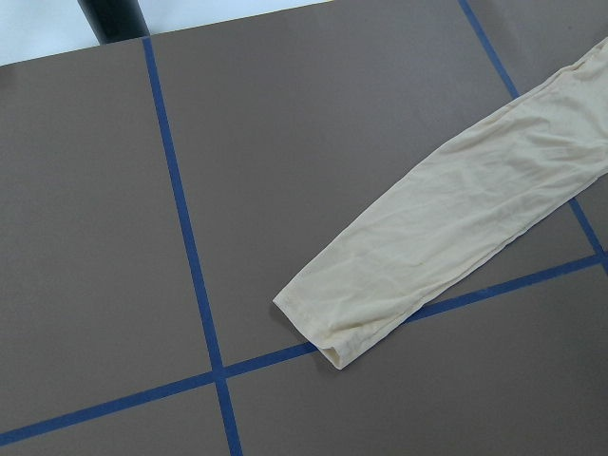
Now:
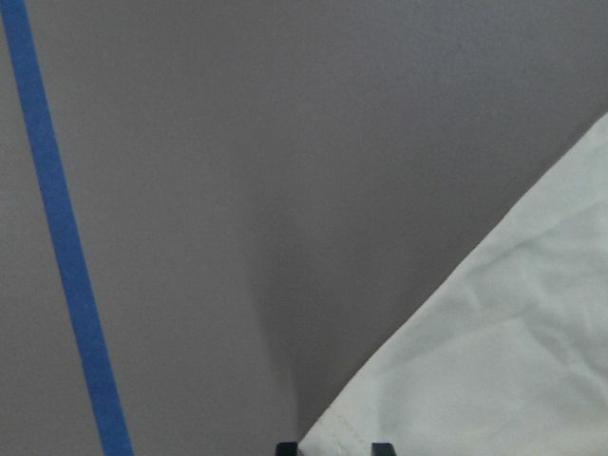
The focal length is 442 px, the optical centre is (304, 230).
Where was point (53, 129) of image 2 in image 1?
[176, 185]
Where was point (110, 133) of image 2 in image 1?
[198, 187]
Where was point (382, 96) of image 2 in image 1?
[305, 172]
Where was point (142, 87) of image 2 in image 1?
[210, 170]
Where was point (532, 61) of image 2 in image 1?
[368, 157]
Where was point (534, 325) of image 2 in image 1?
[366, 259]
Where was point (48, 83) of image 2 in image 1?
[174, 168]
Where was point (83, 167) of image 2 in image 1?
[187, 199]
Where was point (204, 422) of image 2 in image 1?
[231, 294]
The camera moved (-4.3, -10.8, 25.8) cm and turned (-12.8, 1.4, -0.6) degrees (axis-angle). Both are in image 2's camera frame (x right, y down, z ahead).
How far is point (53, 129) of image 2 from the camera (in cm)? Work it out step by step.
Same point in image 1: (176, 185)
Lens distortion: small
Without the rotation = (176, 185) rotated by (12.8, -1.4, 0.6) degrees = (158, 79)
Disparity in x = 158 - 53 = 105 px
Pixels from centre = 158 - 304 = -146 px
Depth = (focal length · move right - pixels from centre · move ahead) / disparity = (442 · (-4.3) - (-146) · 25.8) / 105 = (-1900.6 - (-3766.8)) / 105 = 1866.2 / 105 = 17.8 cm
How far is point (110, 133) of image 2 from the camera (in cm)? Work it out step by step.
Same point in image 1: (198, 187)
Lens distortion: small
Without the rotation = (198, 187) rotated by (12.8, -1.4, 0.6) degrees = (182, 81)
Disparity in x = 182 - 110 = 72 px
Pixels from centre = 182 - 304 = -122 px
Depth = (focal length · move right - pixels from centre · move ahead) / disparity = (442 · (-4.3) - (-122) · 25.8) / 72 = (-1900.6 - (-3147.6)) / 72 = 1247 / 72 = 17.3 cm
